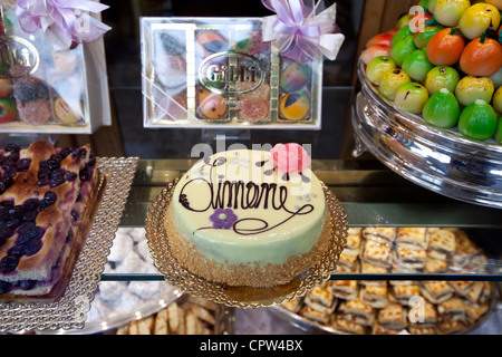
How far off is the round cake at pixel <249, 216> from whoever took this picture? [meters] around 0.819 meters
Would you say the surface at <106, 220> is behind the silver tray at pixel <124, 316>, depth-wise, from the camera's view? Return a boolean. false
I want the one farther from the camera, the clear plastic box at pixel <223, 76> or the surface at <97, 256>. the clear plastic box at pixel <223, 76>
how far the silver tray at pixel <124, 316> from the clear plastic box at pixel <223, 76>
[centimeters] around 38.6 centimeters
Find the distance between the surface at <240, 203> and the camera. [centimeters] around 83.5 centimeters
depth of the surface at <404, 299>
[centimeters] around 102.2 centimeters
